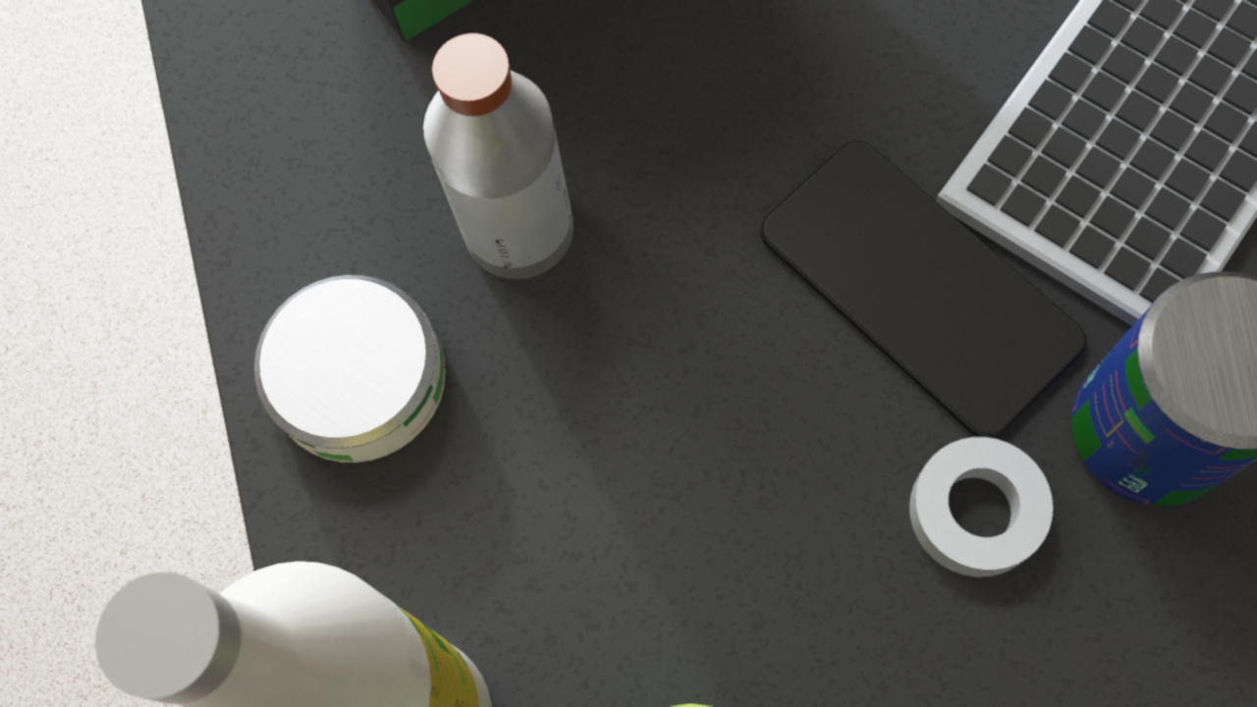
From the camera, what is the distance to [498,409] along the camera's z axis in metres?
0.656

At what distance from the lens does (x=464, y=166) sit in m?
0.570

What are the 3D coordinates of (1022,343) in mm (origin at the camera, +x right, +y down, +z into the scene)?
(187, -5, 646)

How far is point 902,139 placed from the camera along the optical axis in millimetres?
692

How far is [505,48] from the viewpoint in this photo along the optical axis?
720 mm

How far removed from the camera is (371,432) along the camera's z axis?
619 millimetres

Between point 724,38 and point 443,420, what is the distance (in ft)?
0.817

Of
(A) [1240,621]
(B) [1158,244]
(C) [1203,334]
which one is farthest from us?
(B) [1158,244]

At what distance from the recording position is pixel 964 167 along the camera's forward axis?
67.0 cm

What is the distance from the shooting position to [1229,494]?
24.65 inches

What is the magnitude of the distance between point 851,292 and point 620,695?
21.9 cm

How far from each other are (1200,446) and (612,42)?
0.358m

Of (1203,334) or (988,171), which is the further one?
(988,171)

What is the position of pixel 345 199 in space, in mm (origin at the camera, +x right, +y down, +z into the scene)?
(-145, -78, 696)

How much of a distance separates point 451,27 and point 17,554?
909 mm

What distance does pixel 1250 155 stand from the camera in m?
0.665

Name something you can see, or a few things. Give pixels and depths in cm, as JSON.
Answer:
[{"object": "bottle", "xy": [498, 159], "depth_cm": 56.7}]

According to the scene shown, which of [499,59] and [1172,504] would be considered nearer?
[499,59]
